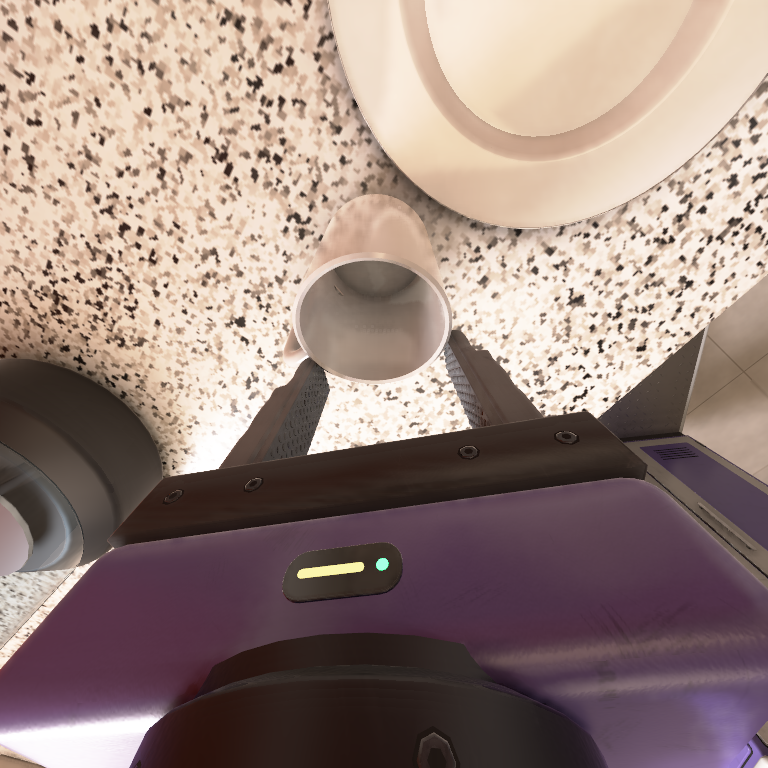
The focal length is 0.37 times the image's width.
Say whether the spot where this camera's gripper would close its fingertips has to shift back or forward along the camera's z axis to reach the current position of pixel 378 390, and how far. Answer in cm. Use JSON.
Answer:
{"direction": "forward", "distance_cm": 9.3}

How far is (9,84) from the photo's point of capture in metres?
0.201

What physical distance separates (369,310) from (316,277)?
0.096m

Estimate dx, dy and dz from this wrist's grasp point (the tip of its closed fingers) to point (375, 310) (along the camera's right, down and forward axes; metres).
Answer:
(-0.006, -0.042, 0.044)

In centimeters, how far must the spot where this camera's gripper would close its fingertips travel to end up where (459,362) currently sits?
6.0

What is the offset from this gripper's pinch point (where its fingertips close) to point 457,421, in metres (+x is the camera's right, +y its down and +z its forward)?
(0.069, 0.048, 0.103)

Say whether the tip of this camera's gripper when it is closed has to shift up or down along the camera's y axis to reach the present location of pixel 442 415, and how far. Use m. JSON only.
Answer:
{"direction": "down", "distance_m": 0.042}

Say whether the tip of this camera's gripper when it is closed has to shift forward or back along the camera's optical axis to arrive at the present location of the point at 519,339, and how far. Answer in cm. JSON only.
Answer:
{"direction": "forward", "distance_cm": 7.1}

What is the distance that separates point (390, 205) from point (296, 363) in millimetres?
108

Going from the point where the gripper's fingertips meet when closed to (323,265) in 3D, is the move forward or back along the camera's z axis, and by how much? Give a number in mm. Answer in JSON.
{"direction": "back", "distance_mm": 54}

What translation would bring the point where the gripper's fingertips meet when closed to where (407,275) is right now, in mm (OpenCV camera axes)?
(18, -68, 43)

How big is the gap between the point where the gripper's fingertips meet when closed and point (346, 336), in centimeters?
3.4

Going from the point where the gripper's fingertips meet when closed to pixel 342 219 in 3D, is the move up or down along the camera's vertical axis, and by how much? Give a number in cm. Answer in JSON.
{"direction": "up", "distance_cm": 7.8}

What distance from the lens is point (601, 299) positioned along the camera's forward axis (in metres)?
0.241

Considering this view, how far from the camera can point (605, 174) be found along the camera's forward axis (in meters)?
0.196

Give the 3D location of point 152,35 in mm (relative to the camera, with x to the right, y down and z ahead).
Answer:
(-142, -214, 189)

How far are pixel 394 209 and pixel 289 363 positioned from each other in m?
0.109

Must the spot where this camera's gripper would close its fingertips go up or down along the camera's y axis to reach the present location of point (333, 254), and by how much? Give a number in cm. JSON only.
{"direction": "up", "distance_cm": 4.3}

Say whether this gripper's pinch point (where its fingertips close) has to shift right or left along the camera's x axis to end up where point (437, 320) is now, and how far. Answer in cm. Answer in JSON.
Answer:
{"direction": "right", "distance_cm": 3.0}

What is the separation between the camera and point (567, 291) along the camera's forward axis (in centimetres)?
24.0
